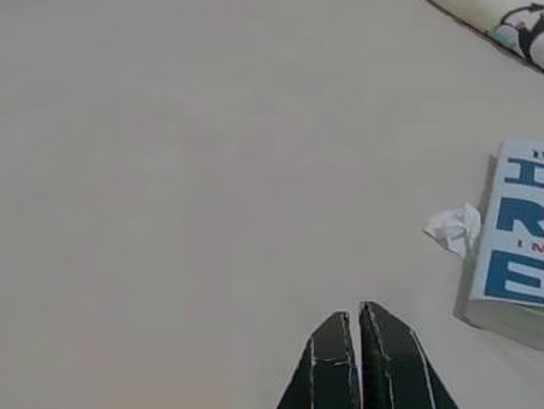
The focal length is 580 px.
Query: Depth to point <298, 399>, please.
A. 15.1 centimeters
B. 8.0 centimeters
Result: B.
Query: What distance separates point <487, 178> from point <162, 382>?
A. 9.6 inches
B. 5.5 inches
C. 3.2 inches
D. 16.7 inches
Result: A.
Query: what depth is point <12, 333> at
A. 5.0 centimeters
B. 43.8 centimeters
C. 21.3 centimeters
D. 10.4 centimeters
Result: C.
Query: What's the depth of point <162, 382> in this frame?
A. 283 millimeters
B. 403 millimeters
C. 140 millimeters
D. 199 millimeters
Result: D.
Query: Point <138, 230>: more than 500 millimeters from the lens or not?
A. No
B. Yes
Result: A.
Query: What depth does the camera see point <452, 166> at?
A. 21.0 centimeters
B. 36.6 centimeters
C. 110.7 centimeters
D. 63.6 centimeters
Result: B.
